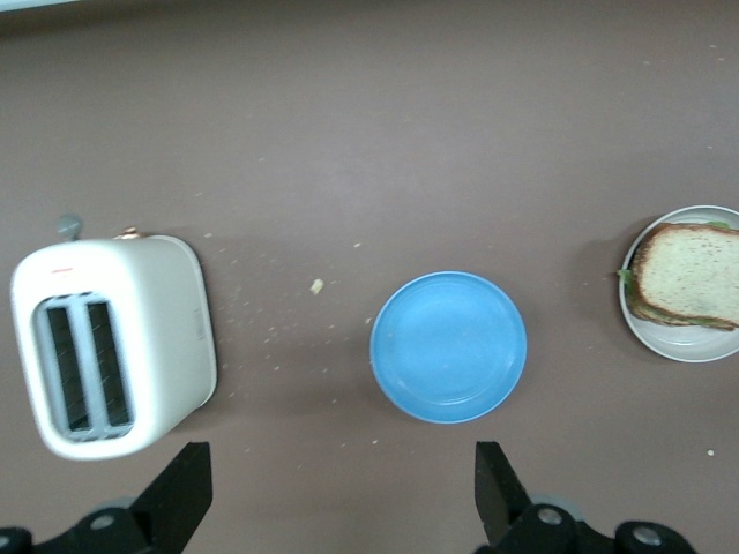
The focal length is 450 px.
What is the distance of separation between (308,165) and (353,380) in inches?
11.40

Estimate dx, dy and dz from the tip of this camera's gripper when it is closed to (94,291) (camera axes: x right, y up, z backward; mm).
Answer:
(-262, 53, -269)

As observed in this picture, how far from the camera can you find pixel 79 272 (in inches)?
16.92

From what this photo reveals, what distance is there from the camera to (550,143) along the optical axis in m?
0.569

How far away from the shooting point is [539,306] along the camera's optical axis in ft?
1.934

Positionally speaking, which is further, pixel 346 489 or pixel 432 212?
pixel 346 489

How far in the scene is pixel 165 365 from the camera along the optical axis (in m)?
0.465

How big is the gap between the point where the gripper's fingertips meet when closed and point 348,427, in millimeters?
466

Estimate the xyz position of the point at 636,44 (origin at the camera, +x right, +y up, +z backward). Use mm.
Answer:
(330, 298, -555)

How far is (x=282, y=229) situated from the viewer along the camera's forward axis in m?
0.585

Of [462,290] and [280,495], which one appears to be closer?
[462,290]

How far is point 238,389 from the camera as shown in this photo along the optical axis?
23.89 inches

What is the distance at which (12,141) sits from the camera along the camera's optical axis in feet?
1.904

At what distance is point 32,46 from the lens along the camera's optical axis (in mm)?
568

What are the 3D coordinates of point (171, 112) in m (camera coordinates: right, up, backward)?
(-0.261, 0.219, -0.573)

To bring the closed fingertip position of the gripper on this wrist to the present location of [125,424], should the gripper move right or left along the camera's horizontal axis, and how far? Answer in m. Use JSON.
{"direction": "left", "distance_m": 0.242}

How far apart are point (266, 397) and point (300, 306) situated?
135 mm

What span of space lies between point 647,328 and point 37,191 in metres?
0.820

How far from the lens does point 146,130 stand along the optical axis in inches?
22.68

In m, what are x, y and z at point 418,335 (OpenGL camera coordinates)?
(0.059, -0.070, -0.589)

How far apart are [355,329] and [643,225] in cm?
40.0

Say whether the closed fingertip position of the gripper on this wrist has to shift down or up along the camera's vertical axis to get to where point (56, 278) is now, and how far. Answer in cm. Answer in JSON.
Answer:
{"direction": "up", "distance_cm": 6.6}

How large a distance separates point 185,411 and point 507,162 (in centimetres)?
49.7

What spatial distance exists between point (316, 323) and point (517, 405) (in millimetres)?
292
